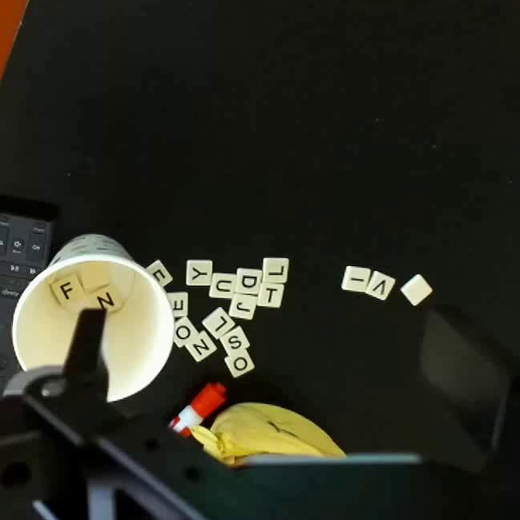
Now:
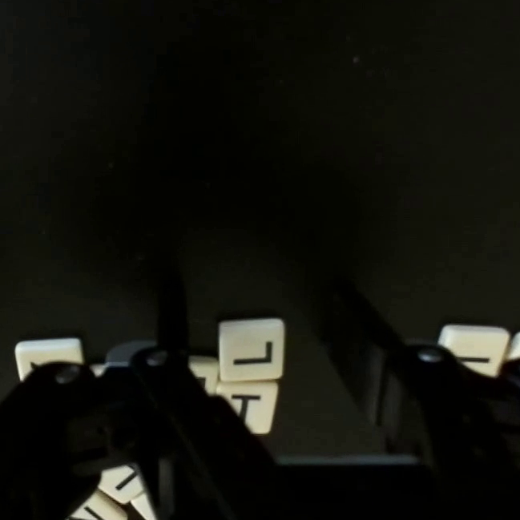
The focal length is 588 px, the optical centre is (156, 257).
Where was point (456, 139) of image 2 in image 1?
[363, 196]
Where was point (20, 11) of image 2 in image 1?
[227, 145]
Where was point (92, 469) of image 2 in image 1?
on the gripper
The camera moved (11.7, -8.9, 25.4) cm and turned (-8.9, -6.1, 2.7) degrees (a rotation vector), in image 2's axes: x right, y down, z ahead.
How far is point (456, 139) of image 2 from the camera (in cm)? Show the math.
In image 1: (363, 196)
Lens distortion: small
With the camera's turn undone = (363, 196) rotated by (8.9, 6.1, -2.7) degrees = (439, 84)
Parallax in y = 84 - 139 = -55 px
Pixels from centre = 84 - 257 = -173 px
Depth = (focal length × move down - pixels from centre × move ahead) / parallax = (588 × (-8.9) - (-173) × 25.4) / (-55) = (-5233.2 - (-4394.2)) / (-55) = -839 / (-55) = 15.3 cm
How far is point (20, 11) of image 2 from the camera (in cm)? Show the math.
In image 1: (227, 145)
Lens distortion: small
With the camera's turn undone = (227, 145) rotated by (8.9, 6.1, -2.7) degrees = (288, 38)
Parallax in x = 288 - 20 = 268 px
Pixels from centre = 288 - 156 = 132 px
Depth = (focal length × move right - pixels from centre × move ahead) / parallax = (588 × 11.7 - 132 × 25.4) / 268 = (6879.6 - 3352.8) / 268 = 3526.8 / 268 = 13.2 cm
